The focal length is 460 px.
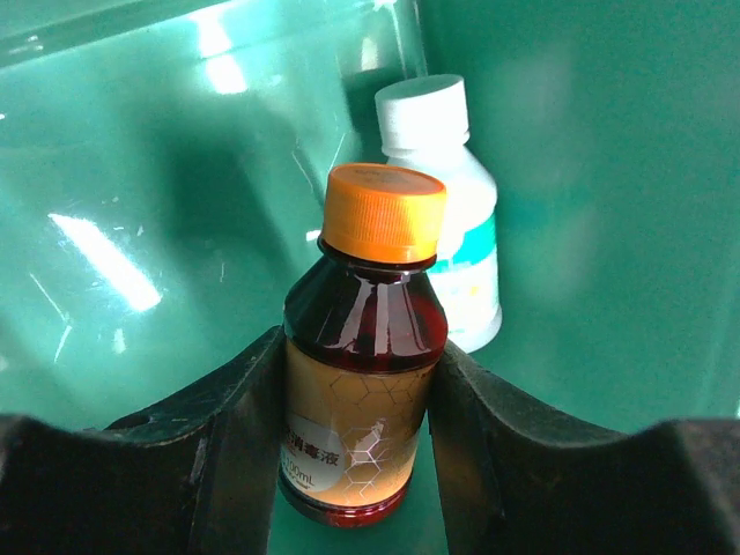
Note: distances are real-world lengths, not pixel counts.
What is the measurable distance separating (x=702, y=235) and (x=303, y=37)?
12.8cm

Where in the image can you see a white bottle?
(468, 211)

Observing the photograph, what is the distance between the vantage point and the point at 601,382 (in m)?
0.152

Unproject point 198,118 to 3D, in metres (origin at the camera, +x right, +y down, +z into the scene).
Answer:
(-0.054, -0.053, 0.148)

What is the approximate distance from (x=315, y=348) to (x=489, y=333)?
97mm

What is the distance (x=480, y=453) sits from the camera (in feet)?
0.252

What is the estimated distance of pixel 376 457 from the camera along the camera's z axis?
118 mm

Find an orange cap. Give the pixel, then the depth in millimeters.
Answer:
[384, 217], 98 millimeters

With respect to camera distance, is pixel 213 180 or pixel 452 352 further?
pixel 213 180

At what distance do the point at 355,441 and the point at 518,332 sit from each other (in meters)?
0.096

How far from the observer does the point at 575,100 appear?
0.116 meters

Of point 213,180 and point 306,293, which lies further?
point 213,180

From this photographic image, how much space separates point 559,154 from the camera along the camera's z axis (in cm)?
12.9

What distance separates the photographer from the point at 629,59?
0.099m

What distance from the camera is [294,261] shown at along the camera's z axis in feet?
0.604

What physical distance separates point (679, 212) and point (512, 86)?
59mm

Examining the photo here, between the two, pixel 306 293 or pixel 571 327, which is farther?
pixel 571 327

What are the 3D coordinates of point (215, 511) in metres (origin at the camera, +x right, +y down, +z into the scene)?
(-0.024, 0.038, 0.075)

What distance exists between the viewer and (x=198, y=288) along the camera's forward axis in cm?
17.4
